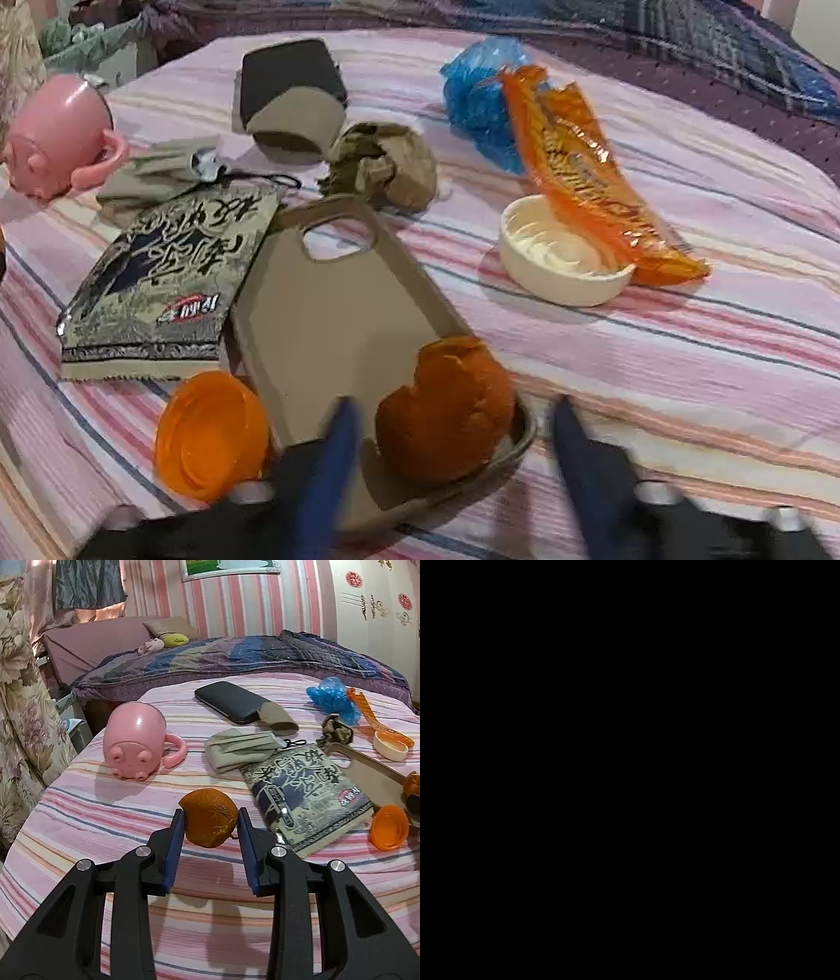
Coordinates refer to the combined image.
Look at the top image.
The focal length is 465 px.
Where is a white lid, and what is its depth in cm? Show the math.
Position in the image: (558, 256)
Edge pixels: (500, 218), (608, 301)
Apparent size = sqrt((608 - 500)^2 + (301 - 218)^2) = 136 px
Real size: about 5.8 cm
Depth = focal length * real size / apparent size = 465 * 5.8 / 136 = 19.8 cm
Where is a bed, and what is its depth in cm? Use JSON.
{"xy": [713, 391], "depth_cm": 15.0}
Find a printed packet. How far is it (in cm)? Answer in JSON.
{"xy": [173, 280], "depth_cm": 16.6}
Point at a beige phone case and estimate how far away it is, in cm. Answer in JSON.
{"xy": [346, 316], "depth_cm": 17.2}
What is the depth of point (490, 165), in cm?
26.2
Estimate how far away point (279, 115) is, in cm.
25.6
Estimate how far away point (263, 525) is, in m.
0.07
